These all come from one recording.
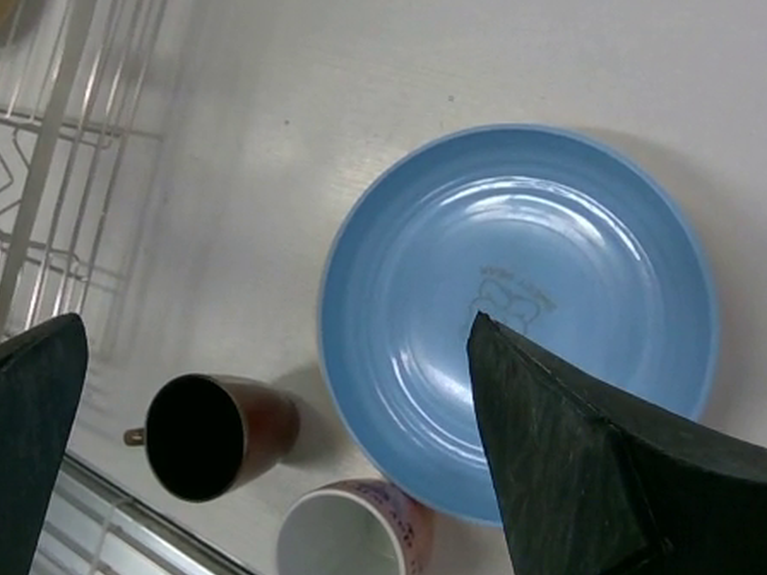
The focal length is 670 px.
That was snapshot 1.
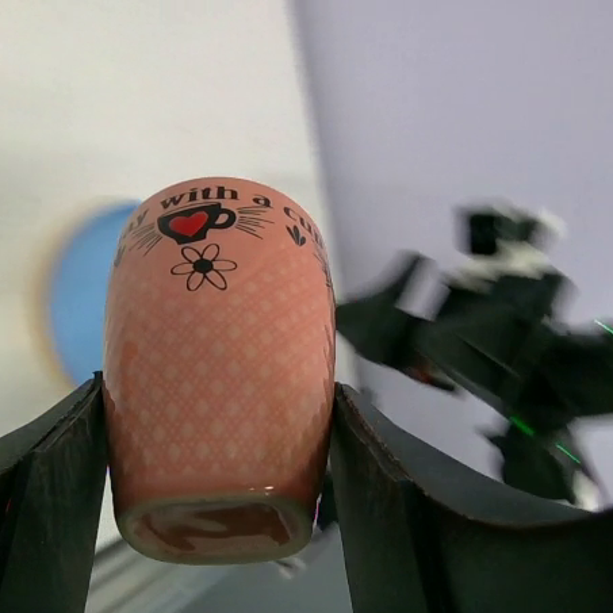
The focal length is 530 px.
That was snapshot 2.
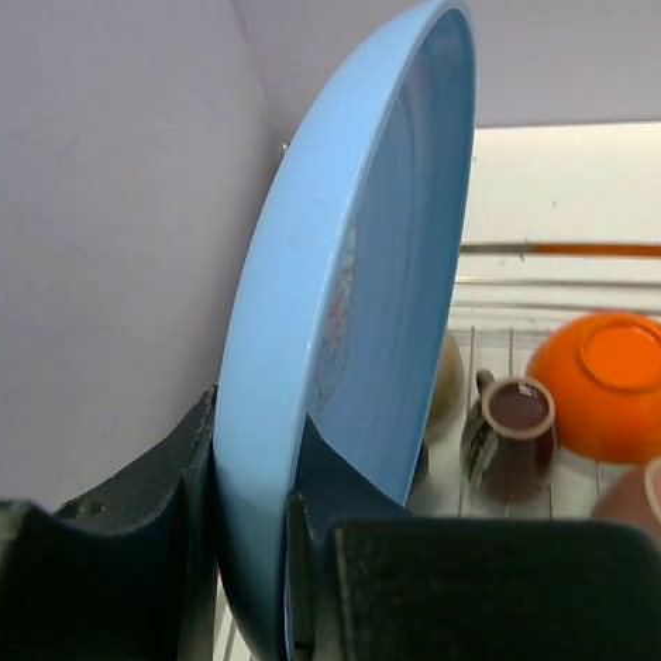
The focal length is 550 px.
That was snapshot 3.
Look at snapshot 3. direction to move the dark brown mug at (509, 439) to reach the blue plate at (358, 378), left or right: left
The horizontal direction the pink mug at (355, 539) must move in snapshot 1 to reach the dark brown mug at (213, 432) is left.
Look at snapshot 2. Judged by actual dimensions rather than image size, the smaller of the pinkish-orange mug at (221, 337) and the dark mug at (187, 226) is the dark mug.
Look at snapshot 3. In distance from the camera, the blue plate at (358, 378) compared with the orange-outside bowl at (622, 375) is closer.
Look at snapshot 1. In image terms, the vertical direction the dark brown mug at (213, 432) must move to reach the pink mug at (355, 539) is down.
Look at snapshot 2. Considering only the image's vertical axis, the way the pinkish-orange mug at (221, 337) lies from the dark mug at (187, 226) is down.
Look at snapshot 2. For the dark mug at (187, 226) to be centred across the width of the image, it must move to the right.
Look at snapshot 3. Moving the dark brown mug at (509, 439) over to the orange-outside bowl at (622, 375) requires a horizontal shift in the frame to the right.
